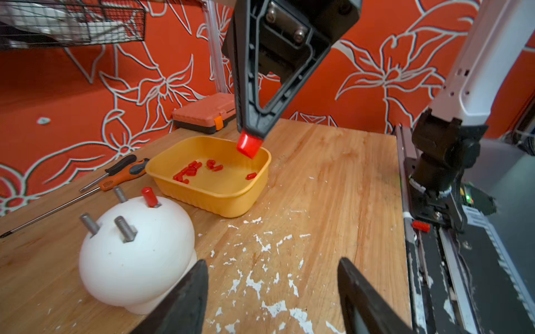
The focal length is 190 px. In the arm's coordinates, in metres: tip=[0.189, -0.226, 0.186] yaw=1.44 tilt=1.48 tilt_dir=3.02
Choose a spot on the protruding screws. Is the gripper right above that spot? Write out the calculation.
Protruding screws: pixel (123, 227)
Where the gripper would land: below the image
Error right in the image ≈ -0.149 m
Error up in the image ≈ 0.069 m
Image right, in the arm's axes = (cos(yaw), sin(yaw)) = (cos(1.44), sin(1.44)) = (0.130, 0.991)
Image up, in the arm's axes = (-sin(yaw), cos(yaw)) = (-0.991, 0.130)
Move = error right * image right + error up * image up = -0.149 * (0.130, 0.991) + 0.069 * (-0.991, 0.130) = (-0.088, -0.139) m
New position = tip + move = (0.189, -0.226) + (-0.088, -0.139) = (0.101, -0.365) m
Length of the move = sqrt((-0.088)^2 + (-0.139)^2) = 0.165 m
Lined up (within 0.02 m)? 0.165 >= 0.02, so no
